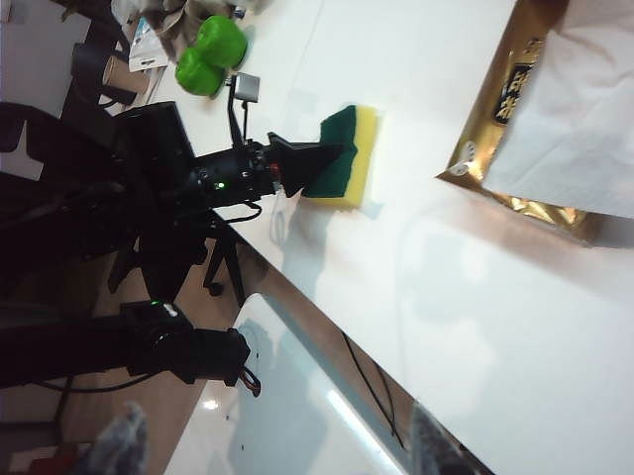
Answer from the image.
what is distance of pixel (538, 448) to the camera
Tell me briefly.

28.9 centimeters from the camera.

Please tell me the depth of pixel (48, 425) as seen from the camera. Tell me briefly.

425.5 centimeters, roughly.

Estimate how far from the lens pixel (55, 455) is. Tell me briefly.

325.3 centimeters from the camera.

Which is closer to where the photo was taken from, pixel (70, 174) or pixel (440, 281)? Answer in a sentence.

Pixel (440, 281) sits closer.

